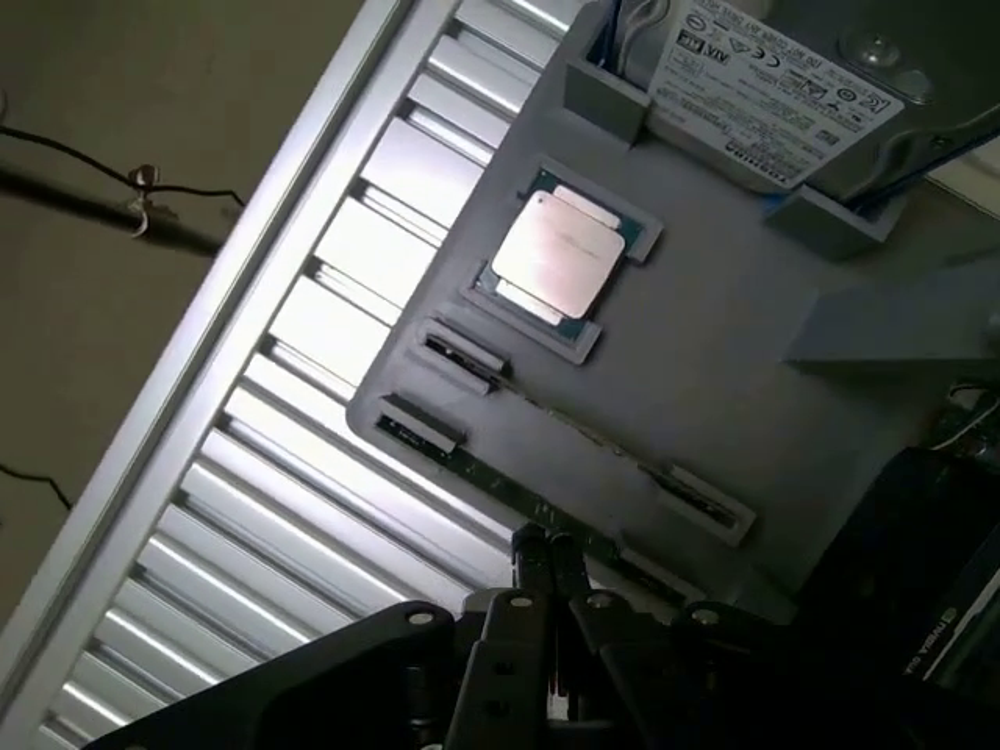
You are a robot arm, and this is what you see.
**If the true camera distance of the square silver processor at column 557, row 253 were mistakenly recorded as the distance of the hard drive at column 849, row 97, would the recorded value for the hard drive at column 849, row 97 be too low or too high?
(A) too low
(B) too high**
(B) too high

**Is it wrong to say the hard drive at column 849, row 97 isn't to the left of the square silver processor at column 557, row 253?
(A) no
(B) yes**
(A) no

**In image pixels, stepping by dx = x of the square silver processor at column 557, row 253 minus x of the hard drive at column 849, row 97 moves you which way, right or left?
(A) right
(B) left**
(B) left

